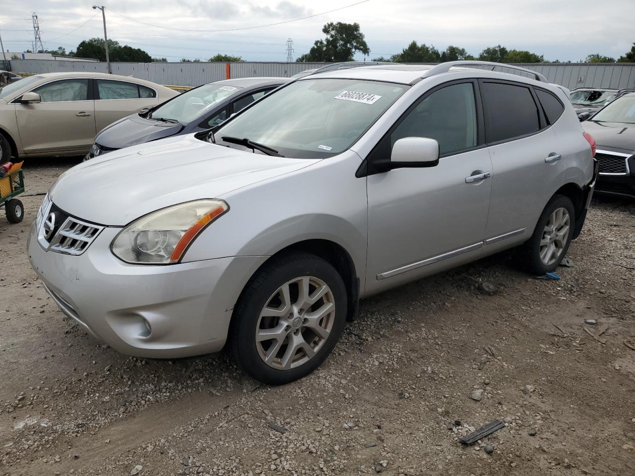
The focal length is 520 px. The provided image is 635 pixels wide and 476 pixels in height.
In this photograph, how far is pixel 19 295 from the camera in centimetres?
396

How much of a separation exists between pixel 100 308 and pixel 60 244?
481 mm

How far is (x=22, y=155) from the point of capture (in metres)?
8.60

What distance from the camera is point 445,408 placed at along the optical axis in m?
2.85

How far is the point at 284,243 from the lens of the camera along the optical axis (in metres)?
2.67

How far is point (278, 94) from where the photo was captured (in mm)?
4109

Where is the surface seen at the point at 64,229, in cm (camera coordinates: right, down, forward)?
(-131, -4, 268)

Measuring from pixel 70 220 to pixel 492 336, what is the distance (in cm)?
281

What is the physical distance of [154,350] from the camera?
250cm

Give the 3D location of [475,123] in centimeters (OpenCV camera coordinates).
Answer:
(114, -83, 375)

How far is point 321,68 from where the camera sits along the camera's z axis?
5.23 metres

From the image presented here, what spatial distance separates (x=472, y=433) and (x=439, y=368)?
61 cm

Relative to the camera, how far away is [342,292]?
3021mm

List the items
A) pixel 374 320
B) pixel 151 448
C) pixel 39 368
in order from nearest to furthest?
pixel 151 448, pixel 39 368, pixel 374 320

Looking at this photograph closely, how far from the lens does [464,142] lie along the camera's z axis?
3.65 m

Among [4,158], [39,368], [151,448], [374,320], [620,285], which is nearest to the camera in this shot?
[151,448]

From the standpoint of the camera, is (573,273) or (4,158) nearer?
(573,273)

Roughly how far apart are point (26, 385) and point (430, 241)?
2552mm

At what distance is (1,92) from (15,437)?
26.5ft

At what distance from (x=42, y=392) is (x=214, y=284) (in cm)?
123

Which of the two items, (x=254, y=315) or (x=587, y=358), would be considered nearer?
(x=254, y=315)

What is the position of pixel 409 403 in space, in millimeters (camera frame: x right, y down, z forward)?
(509, 919, 2879)
